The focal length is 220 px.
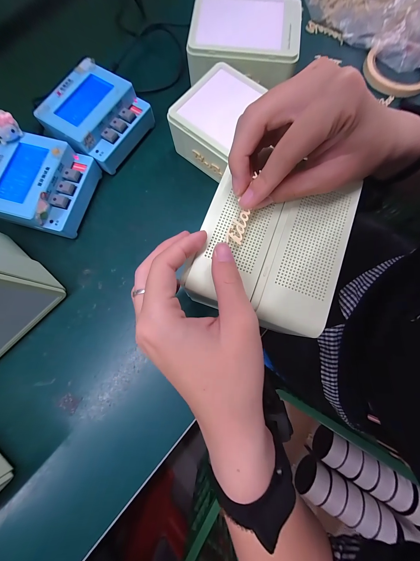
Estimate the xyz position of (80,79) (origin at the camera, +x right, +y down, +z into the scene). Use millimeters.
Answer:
(-161, -250, 267)

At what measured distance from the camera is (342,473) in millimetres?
608

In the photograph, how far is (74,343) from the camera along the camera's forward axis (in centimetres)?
25.3

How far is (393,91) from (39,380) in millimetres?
589

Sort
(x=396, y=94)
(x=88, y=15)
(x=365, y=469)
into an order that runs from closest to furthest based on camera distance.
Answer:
(x=396, y=94) < (x=88, y=15) < (x=365, y=469)

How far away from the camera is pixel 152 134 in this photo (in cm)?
30.1

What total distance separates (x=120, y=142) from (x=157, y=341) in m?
0.269

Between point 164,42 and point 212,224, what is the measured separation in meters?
0.358

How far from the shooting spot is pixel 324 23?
33.6 centimetres

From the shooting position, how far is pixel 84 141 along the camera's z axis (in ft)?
0.829

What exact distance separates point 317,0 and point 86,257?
21.37 inches

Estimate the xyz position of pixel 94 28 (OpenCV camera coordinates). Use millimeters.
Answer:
(-249, -545, 463)

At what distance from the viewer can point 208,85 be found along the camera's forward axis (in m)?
0.250

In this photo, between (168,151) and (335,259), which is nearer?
(335,259)

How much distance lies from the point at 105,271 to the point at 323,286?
23.7cm

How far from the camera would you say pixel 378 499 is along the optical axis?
59.0 cm

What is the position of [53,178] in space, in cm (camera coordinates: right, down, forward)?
(-17.6, -11.5, 24.3)

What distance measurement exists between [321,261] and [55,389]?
29.8cm

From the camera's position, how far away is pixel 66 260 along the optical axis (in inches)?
10.62

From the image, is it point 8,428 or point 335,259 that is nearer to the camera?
point 335,259

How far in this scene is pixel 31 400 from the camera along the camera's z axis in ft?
0.782

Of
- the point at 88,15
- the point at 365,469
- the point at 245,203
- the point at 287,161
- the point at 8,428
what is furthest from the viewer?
the point at 365,469

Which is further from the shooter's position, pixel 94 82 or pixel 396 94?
pixel 396 94
